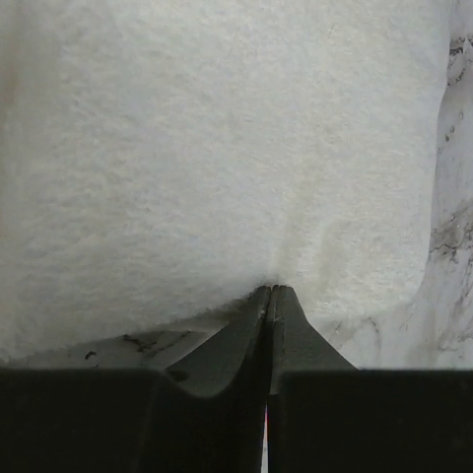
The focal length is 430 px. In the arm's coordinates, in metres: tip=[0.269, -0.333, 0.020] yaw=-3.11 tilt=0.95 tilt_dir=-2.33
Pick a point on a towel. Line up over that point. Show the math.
Towel: pixel (194, 137)
Going straight down, the gripper lands at: (271, 294)
Offset right in the picture ≈ -0.028 m
Offset up in the picture ≈ 0.054 m
Picture right, in the arm's axes = (cos(yaw), sin(yaw)) = (cos(-3.11), sin(-3.11)) = (-1.000, -0.032)
Picture up, in the arm's axes = (-sin(yaw), cos(yaw)) = (0.032, -1.000)
Move = offset right × picture right + offset up × picture up = -0.028 × (-1.000, -0.032) + 0.054 × (0.032, -1.000) = (0.030, -0.053) m
New position = tip + move = (0.269, -0.333) + (0.030, -0.053) = (0.299, -0.386) m
Distance to move = √(0.030² + (-0.053)²) = 0.061 m
Lined up to begin with (within 0.02 m)? 0.061 ≥ 0.02, so no
